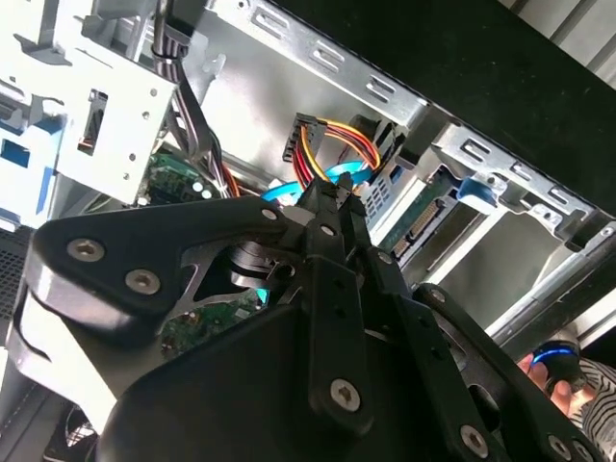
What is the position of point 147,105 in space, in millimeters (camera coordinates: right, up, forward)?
(-62, 49, 149)

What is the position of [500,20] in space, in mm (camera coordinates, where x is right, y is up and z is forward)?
(63, 68, 122)

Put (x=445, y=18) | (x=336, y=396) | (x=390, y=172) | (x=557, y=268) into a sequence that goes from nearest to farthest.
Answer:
(x=336, y=396) → (x=445, y=18) → (x=557, y=268) → (x=390, y=172)

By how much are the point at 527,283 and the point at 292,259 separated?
17.2 centimetres

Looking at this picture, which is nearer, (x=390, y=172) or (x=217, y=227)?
(x=217, y=227)

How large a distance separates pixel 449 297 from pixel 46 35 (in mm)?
169

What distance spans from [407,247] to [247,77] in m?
0.19

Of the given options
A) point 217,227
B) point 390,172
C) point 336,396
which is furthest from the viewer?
point 390,172

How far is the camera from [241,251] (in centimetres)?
10.7

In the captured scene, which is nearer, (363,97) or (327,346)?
(327,346)

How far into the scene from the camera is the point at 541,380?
0.41 m

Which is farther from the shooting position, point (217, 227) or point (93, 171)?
point (93, 171)

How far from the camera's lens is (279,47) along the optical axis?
13.3cm

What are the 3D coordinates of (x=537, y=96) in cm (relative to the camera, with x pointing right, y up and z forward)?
(8.2, 4.7, 13.5)

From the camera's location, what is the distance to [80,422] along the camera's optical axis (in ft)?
1.12

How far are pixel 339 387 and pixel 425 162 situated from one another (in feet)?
0.49

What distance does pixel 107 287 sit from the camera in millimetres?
66

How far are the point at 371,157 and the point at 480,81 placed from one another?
9.9 cm

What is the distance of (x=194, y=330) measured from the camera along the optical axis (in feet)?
1.38

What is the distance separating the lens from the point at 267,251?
0.11m

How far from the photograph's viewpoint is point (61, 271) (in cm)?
6.4

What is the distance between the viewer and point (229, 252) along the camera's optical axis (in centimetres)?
10.7

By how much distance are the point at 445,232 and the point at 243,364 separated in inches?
5.81
